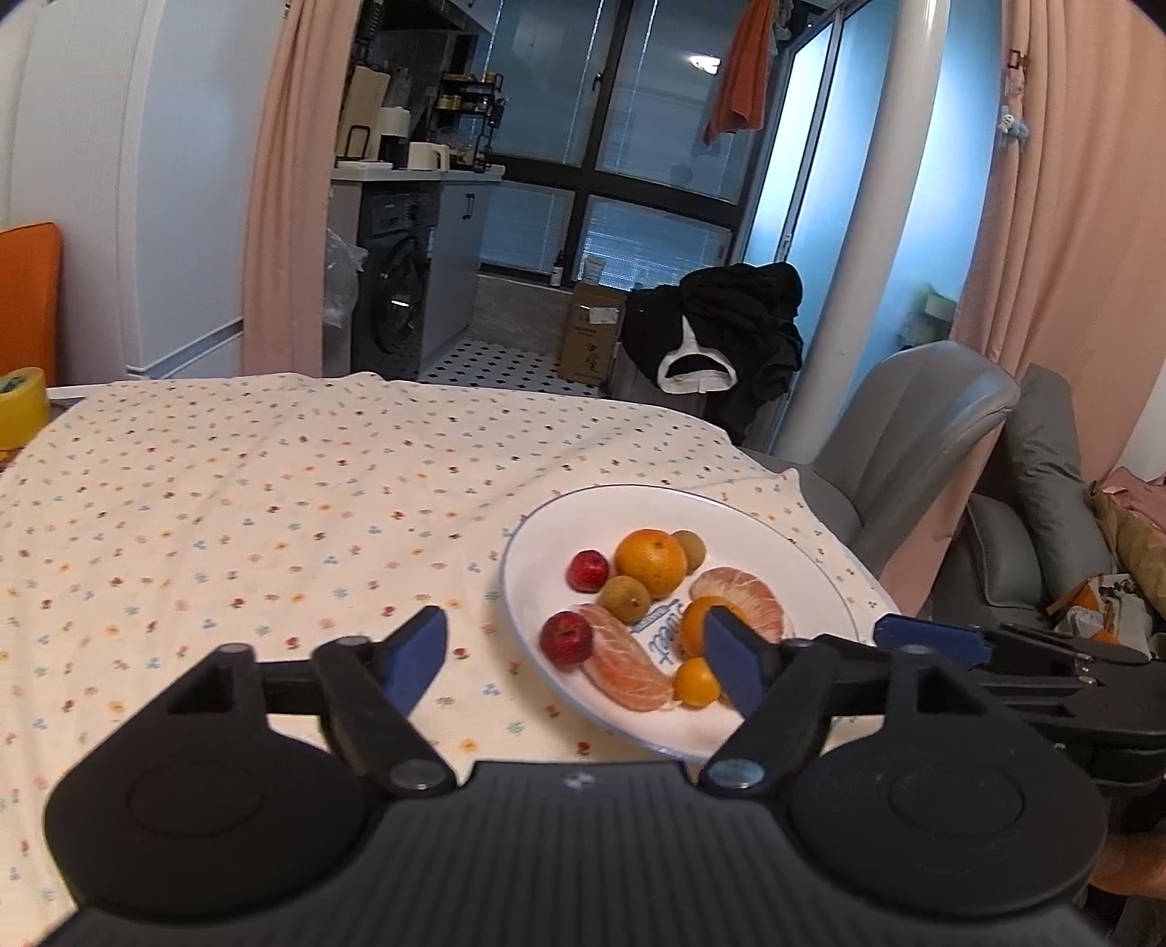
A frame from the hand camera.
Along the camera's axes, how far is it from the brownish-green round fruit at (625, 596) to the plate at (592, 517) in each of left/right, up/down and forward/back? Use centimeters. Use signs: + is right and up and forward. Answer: (-1.7, 4.1, 5.3)
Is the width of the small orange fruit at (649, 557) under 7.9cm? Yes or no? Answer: yes
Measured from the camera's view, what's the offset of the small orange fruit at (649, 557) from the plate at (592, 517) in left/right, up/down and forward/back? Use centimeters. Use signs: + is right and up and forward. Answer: (3.2, -2.1, -3.6)
